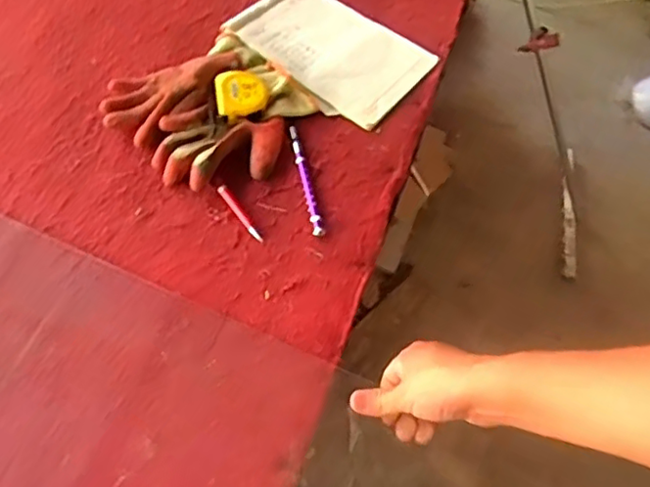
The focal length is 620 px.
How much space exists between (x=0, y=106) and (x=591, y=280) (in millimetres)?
1750

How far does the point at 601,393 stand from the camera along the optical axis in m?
0.498

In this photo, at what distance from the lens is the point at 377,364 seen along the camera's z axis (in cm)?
145.8

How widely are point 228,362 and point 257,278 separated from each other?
0.104 m

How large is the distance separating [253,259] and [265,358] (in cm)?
12.2

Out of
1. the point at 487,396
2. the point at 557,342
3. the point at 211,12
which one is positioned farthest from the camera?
the point at 557,342

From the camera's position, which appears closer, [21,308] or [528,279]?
[21,308]

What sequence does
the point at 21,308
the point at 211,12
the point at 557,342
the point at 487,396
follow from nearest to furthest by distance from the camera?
the point at 487,396 → the point at 21,308 → the point at 211,12 → the point at 557,342

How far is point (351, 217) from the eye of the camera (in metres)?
0.760

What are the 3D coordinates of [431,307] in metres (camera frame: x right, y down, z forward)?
(0.279, 0.169, 1.653)

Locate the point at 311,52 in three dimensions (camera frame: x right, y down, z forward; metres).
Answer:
(-0.019, -0.276, 0.900)

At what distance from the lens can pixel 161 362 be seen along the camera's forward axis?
638mm

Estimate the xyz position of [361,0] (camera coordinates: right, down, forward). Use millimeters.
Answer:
(57, -379, 974)

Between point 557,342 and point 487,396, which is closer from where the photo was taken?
point 487,396

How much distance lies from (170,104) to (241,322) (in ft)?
0.996

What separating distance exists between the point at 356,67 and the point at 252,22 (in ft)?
0.549

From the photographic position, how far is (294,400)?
62.8cm

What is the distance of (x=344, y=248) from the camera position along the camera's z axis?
2.411 ft

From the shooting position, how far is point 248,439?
0.606 m

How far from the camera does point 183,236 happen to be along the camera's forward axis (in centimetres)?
72.1

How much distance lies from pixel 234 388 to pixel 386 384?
157 millimetres

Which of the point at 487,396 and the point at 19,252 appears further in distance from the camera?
the point at 19,252

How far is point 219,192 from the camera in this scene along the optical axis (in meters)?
0.750
